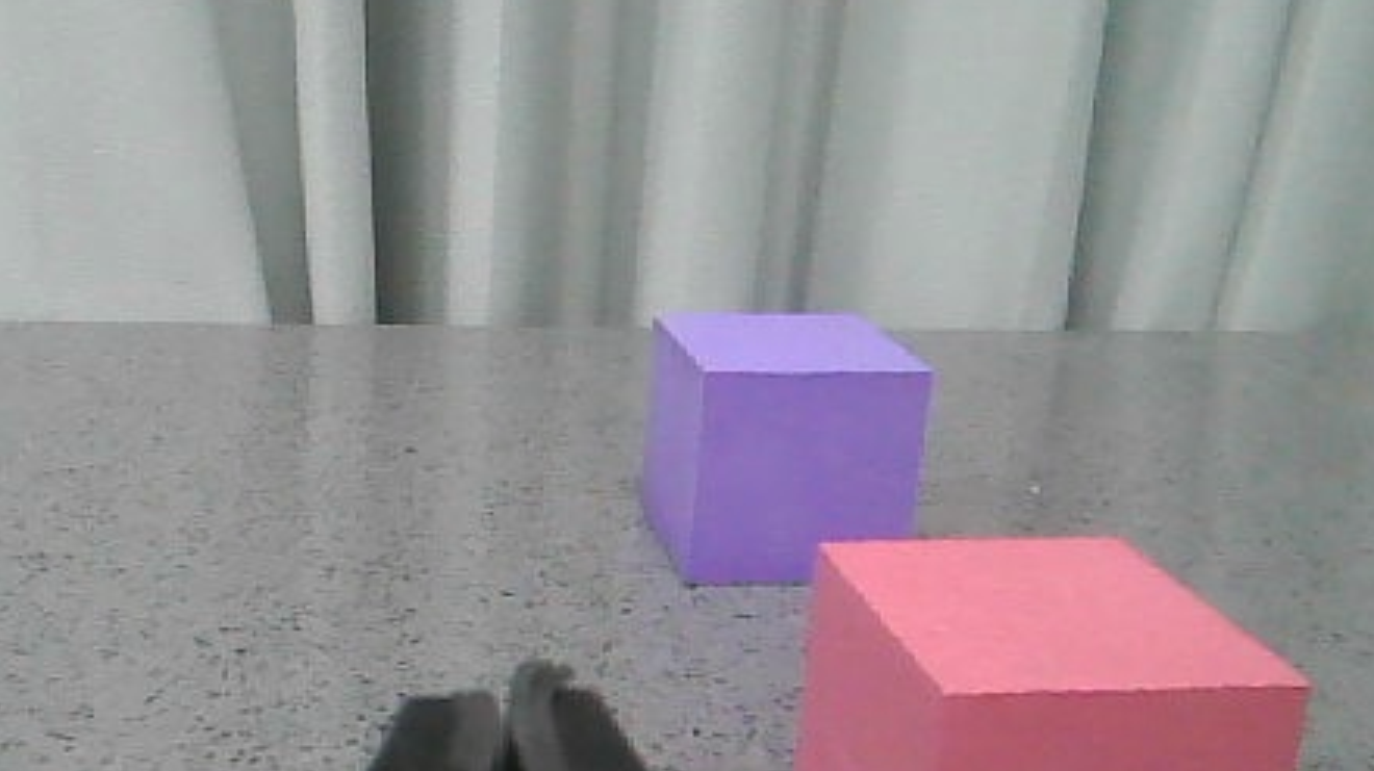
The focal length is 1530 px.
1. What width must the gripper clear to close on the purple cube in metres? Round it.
Roughly 0.08 m
